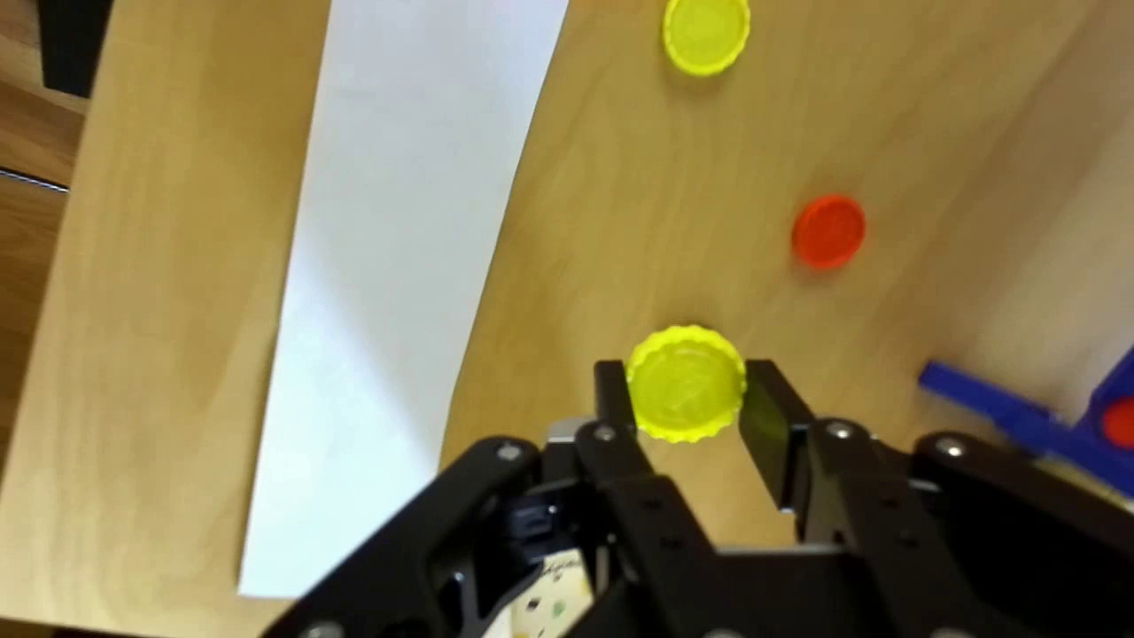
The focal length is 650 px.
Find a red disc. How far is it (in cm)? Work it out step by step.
Position in the image: (828, 233)
Edges: (807, 263), (852, 199)
Size in the image = √((852 - 807)² + (263 - 199)²) = 78 px
Actual size ≈ 3.1 cm
Depth = focal length × actual size / size in the image = 650 × 3.1 / 78 = 25.8 cm
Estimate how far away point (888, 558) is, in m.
0.085
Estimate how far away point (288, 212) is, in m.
0.232
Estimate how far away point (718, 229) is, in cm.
27.0
